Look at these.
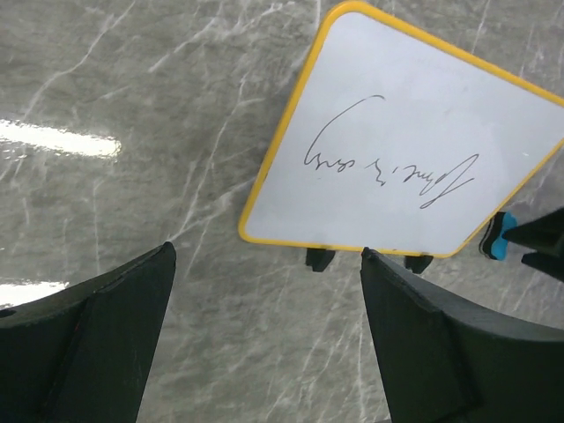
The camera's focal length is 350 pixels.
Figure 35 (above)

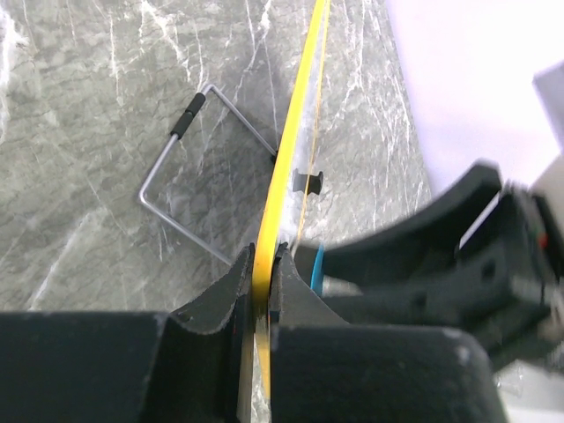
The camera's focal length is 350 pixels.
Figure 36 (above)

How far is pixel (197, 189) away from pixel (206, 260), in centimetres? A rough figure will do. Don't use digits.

seven centimetres

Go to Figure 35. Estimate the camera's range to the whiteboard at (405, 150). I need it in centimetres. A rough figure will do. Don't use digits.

thirty centimetres

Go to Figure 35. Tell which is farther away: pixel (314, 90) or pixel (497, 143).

pixel (497, 143)

